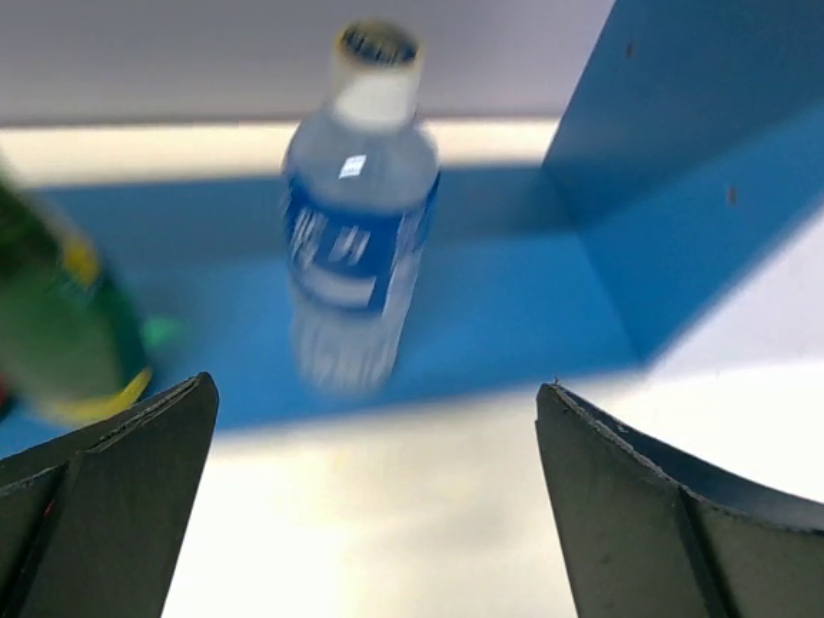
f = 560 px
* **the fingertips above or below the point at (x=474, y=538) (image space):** above
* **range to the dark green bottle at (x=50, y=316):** 228 mm
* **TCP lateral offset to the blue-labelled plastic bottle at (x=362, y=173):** left: 8 mm
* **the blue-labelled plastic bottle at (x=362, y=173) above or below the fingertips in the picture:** above
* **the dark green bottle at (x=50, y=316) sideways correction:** left: 137 mm
